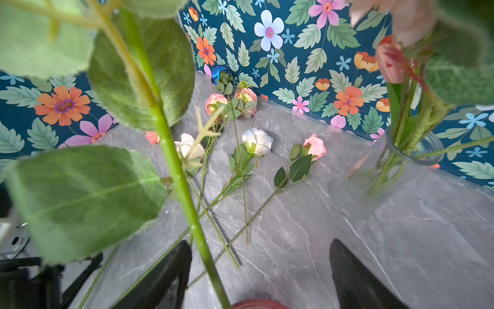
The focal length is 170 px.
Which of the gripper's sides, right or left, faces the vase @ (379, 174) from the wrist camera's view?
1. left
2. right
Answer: 2. right
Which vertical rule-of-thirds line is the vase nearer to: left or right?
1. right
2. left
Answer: 1. right
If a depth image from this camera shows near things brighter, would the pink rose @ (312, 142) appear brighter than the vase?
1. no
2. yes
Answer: 1. no
